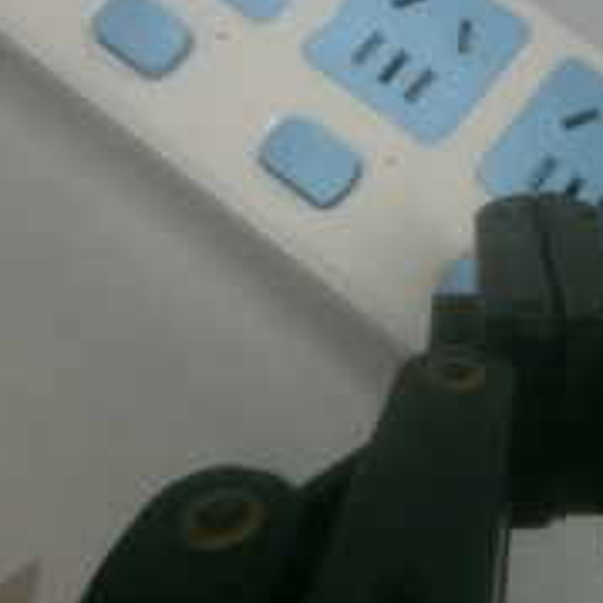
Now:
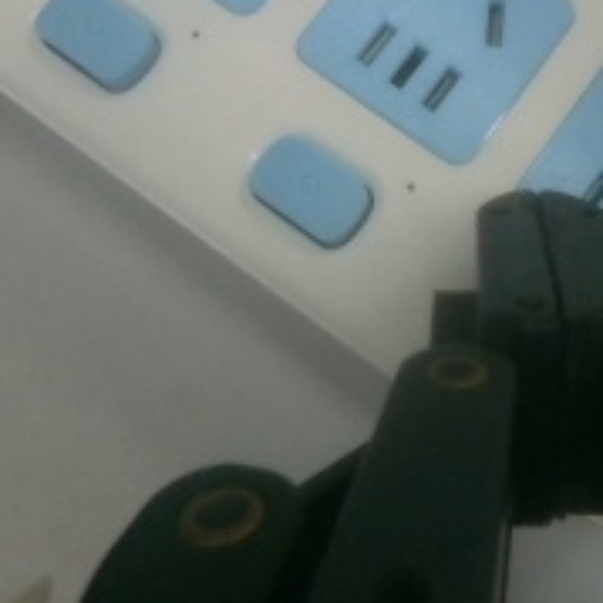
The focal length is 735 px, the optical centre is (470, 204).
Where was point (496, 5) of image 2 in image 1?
[467, 22]
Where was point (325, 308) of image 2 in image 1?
[317, 256]
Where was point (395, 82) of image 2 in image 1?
[382, 79]
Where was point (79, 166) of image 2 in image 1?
[109, 151]
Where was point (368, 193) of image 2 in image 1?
[357, 165]
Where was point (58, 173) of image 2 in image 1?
[91, 156]
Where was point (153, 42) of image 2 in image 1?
[185, 40]
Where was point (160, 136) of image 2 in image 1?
[187, 114]
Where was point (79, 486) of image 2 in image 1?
[91, 423]
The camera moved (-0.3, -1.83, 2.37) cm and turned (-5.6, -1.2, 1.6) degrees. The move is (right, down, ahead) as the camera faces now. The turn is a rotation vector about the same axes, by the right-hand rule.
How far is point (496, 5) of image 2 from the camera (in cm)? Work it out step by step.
In image 1: (467, 22)
Lens distortion: small
Corrected for the turn = (467, 22) rotated by (5.6, 1.2, -1.6) degrees = (476, -56)
Disparity in y = -56 - 5 = -61 px
Pixels from centre = -56 - 204 = -260 px
Depth = (focal length × move down - pixels from centre × move ahead) / disparity = (735 × (-1.83) - (-260) × 2.37) / (-61) = (-1345.05 - (-616.2)) / (-61) = -728.85 / (-61) = 11.9 cm
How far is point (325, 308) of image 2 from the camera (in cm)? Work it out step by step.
In image 1: (317, 256)
Lens distortion: small
Corrected for the turn = (317, 256) rotated by (5.6, 1.2, -1.6) degrees = (334, 188)
Disparity in y = 188 - 308 = -120 px
Pixels from centre = 188 - 204 = -16 px
Depth = (focal length × move down - pixels from centre × move ahead) / disparity = (735 × (-1.83) - (-16) × 2.37) / (-120) = (-1345.05 - (-37.92)) / (-120) = -1307.13 / (-120) = 10.9 cm
